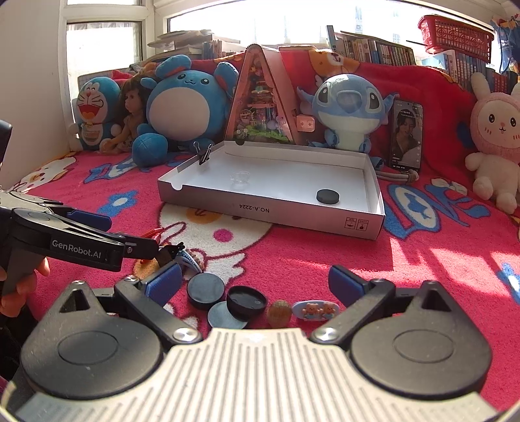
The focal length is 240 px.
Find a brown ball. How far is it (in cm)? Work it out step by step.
Position in the image: (279, 312)
Edge pixels: (266, 314), (292, 314)
Apparent span = 292 − 266 = 26 px
Physical span ≈ 1.9 cm
Depth = focal length × physical span ÷ apparent span = 240 × 1.9 ÷ 26 = 17.5 cm
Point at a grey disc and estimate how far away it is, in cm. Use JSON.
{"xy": [224, 316], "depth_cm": 17.4}
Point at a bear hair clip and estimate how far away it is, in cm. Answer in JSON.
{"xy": [317, 310], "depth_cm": 17.4}
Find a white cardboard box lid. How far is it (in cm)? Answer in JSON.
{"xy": [260, 211], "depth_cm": 28.9}
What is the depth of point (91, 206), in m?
0.336
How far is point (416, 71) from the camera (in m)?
0.397
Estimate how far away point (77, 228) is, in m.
0.140
